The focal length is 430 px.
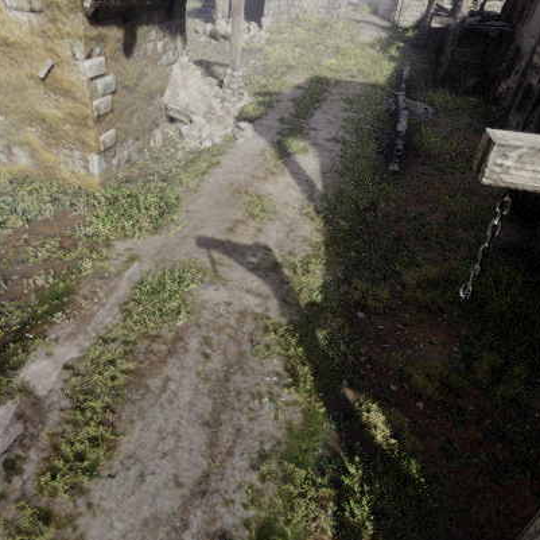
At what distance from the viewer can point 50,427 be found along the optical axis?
5.44 metres

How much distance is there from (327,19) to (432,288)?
25.6 metres

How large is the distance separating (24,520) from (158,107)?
1086cm

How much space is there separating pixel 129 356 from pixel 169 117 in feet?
30.9

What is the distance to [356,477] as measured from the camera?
5.43 metres

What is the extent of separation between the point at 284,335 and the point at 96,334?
116 inches

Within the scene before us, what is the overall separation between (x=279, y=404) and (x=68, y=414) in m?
2.79

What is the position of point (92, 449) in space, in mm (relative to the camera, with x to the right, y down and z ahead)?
(-2186, 2154, 5329)

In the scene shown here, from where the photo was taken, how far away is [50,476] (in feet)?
16.4

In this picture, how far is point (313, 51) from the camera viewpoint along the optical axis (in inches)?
821

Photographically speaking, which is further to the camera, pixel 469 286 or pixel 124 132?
pixel 124 132

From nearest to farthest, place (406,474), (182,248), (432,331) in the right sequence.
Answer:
(406,474), (432,331), (182,248)

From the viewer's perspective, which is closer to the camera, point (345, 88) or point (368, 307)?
point (368, 307)

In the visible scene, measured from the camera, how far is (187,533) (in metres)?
4.77

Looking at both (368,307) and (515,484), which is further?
(368,307)

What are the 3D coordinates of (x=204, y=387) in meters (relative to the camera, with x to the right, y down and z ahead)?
(-0.95, 1.61, 6.18)

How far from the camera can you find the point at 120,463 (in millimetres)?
5239

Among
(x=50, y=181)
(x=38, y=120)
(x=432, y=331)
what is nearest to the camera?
(x=432, y=331)

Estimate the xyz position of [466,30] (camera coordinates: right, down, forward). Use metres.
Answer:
(11.34, -14.01, 24.79)

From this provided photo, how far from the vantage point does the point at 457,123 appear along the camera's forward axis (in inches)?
613

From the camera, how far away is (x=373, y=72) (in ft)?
62.6

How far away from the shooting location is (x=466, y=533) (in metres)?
5.27

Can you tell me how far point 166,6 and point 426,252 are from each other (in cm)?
951
